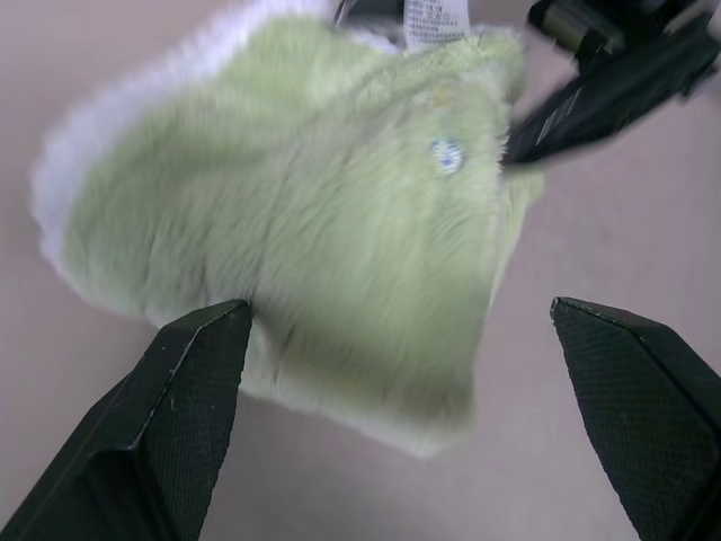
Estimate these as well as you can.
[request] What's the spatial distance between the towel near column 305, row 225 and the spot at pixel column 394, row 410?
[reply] They're about 5 centimetres apart.
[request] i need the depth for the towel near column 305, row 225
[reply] Close to 10 centimetres.
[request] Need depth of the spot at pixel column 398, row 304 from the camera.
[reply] I'd estimate 11 centimetres.
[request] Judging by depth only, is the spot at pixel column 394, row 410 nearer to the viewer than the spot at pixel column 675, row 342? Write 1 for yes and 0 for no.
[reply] 0
